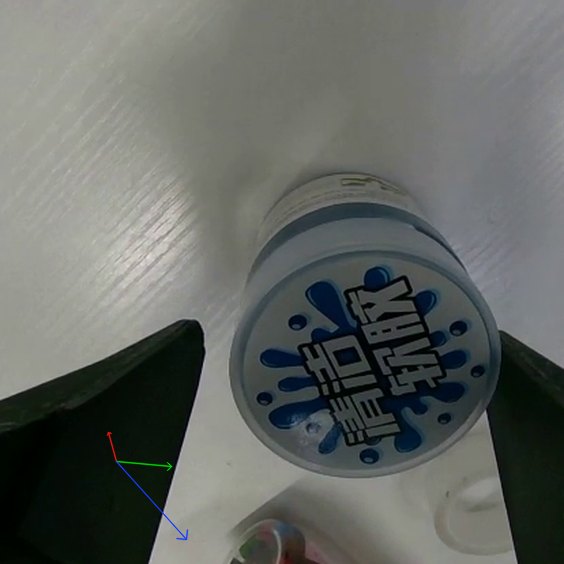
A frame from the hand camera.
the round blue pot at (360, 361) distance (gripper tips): 1.1 inches
